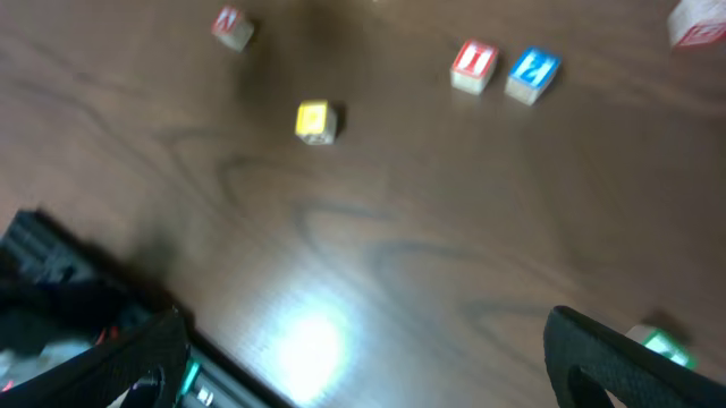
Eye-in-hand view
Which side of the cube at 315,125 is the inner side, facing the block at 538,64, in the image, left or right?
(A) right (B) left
(A) right
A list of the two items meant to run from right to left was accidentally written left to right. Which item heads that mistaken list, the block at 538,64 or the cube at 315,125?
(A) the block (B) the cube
(B) the cube
